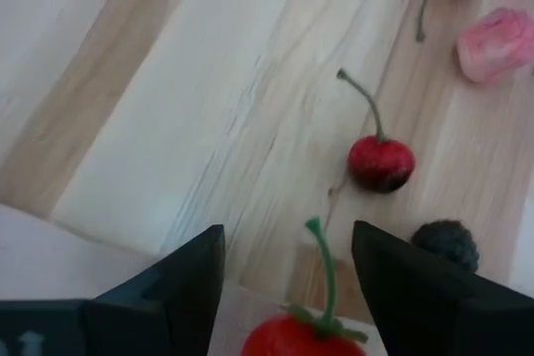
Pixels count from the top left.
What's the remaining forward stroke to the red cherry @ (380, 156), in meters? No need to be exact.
0.02
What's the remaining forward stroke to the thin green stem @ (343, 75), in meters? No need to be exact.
0.05
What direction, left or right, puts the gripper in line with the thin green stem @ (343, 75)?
right
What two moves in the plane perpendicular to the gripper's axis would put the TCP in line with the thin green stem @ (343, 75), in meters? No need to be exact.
0.03 right, then 0.05 up
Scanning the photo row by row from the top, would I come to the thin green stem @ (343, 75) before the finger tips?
yes
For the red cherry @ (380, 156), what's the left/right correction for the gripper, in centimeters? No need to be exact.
4 right
